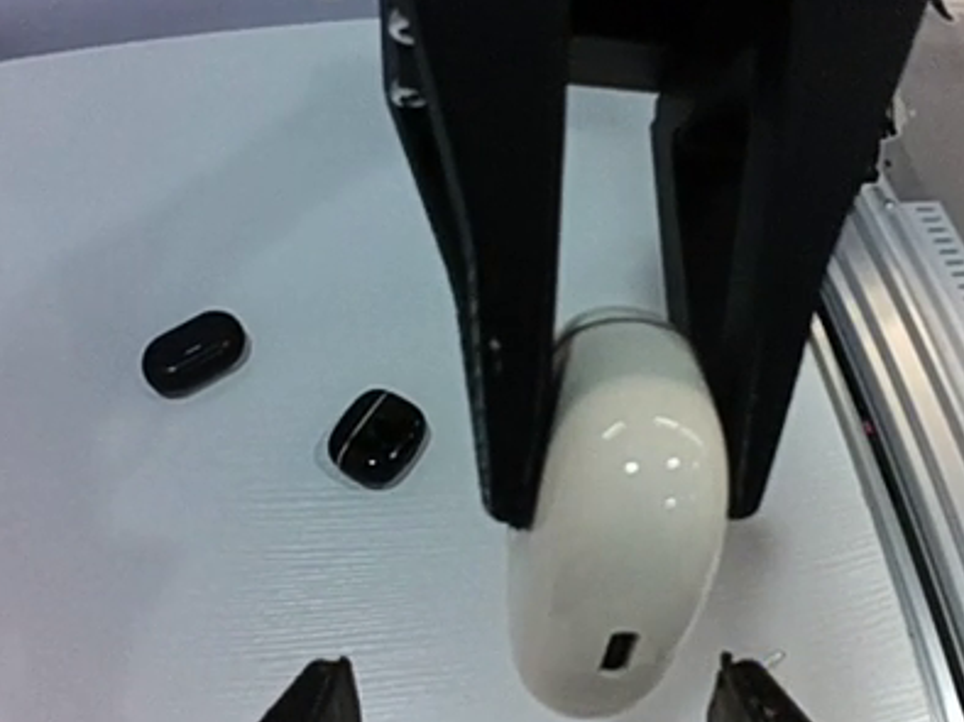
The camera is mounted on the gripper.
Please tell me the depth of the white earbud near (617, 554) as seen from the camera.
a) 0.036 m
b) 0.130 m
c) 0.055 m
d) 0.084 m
d
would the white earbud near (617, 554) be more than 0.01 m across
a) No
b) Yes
b
